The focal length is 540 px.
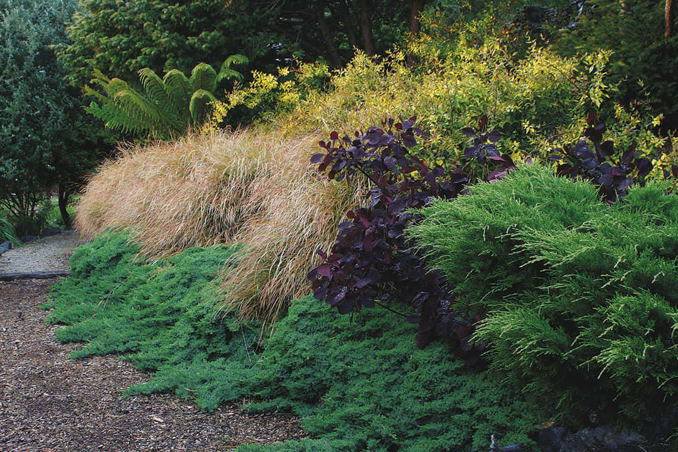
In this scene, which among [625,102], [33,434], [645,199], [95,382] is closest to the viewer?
[645,199]

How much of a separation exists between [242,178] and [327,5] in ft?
21.0

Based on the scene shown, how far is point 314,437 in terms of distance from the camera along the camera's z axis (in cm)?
293

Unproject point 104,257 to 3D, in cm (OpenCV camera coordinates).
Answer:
(-262, 35, 601)

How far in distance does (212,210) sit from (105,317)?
1462 mm

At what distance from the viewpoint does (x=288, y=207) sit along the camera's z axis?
14.7 ft

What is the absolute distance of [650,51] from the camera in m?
4.22

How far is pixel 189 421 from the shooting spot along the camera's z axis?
3164 mm

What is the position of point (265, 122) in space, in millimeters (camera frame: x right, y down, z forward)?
(-1146, -1613, 8344)

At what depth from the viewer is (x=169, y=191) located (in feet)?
20.4

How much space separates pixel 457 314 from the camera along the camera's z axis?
2.90 meters

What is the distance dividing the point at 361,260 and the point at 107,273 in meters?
3.90

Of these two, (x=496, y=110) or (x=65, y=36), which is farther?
(x=65, y=36)

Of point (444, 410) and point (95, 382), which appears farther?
point (95, 382)

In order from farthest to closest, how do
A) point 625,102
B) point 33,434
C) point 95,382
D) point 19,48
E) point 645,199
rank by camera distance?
1. point 19,48
2. point 625,102
3. point 95,382
4. point 33,434
5. point 645,199

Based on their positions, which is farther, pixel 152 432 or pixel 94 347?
pixel 94 347

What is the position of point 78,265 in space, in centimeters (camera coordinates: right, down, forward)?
(-307, 47, 635)

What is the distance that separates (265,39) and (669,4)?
7.20 meters

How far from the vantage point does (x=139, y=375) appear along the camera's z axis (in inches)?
154

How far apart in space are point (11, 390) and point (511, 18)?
9242mm

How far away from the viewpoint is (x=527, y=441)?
2340mm

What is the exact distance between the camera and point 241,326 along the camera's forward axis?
3980 mm

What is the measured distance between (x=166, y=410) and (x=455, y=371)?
1776 mm
